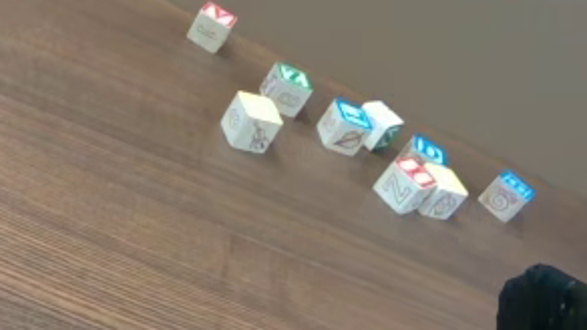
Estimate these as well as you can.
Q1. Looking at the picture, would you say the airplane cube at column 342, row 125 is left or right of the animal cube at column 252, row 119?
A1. right

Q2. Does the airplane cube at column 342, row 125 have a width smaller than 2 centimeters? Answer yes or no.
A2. no

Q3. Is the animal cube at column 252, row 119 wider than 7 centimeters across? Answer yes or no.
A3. no

